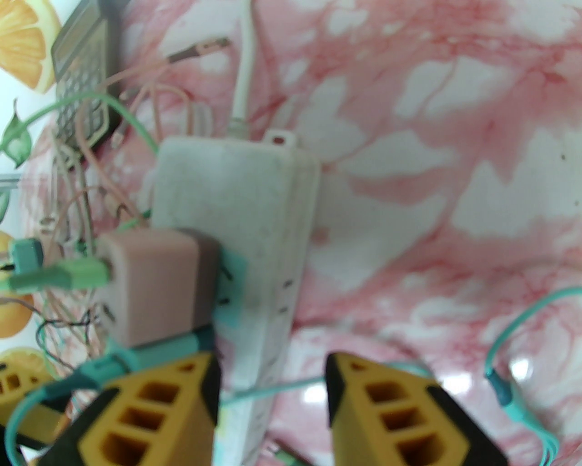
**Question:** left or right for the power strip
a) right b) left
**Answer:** b

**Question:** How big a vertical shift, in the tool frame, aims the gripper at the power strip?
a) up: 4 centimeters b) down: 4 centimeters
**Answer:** a

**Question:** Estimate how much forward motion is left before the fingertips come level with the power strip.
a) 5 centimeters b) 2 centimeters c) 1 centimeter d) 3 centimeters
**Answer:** a

